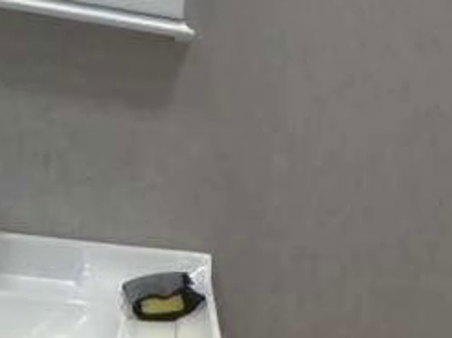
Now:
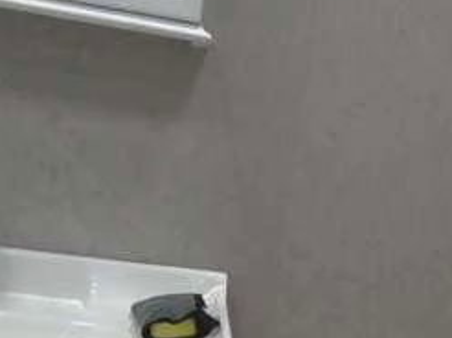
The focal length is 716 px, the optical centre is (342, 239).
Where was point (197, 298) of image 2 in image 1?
[184, 276]
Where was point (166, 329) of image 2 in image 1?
[155, 305]
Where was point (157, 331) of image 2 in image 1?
[146, 307]
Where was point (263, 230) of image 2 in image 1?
[245, 213]
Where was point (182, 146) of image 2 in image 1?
[168, 134]
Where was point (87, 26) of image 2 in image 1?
[75, 22]
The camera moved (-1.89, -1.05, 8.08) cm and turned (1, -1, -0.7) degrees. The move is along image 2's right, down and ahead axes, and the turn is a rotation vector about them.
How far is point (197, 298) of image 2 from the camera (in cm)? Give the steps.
In image 1: (184, 276)
Lens distortion: small
Without the rotation = (184, 276) rotated by (-1, 1, 0.7) degrees = (196, 287)
Disparity in y = 287 - 298 = -11 px
Pixels from centre = 287 - 239 = 48 px
Depth = (focal length * move down - pixels from centre * move ahead) / disparity = (716 * (-1.05) - 48 * 8.08) / (-11) = (-751.8 - 387.84) / (-11) = -1139.64 / (-11) = 103.6 cm
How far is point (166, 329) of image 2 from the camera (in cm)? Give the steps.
In image 1: (155, 305)
Lens distortion: small
Without the rotation = (155, 305) rotated by (-1, 1, 0.7) degrees = (167, 315)
Disparity in y = 315 - 329 = -14 px
Pixels from centre = 315 - 239 = 76 px
Depth = (focal length * move down - pixels from centre * move ahead) / disparity = (716 * (-1.05) - 76 * 8.08) / (-14) = (-751.8 - 614.08) / (-14) = -1365.88 / (-14) = 97.6 cm
